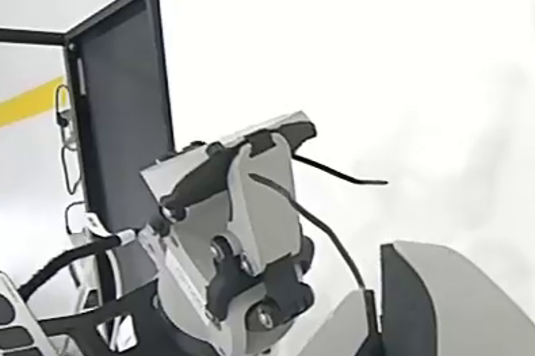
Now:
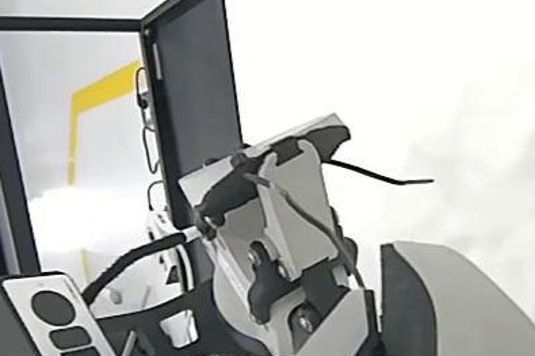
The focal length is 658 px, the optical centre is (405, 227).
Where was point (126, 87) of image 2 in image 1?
[45, 104]
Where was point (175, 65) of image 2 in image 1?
[101, 81]
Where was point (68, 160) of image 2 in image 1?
out of view
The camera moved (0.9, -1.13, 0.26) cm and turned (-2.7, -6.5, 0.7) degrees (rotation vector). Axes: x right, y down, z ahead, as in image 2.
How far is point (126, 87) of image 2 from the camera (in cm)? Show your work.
In image 1: (45, 104)
Lens distortion: too large to triangulate
Depth by eye: about 242.5 cm
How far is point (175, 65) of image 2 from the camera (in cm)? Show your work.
In image 1: (101, 81)
Lens distortion: small
Without the rotation = (101, 81) rotated by (2.7, 6.5, -0.7) degrees = (183, 59)
Disparity in x = 183 - 175 = 8 px, too small to triangulate
Depth by eye: about 112.9 cm
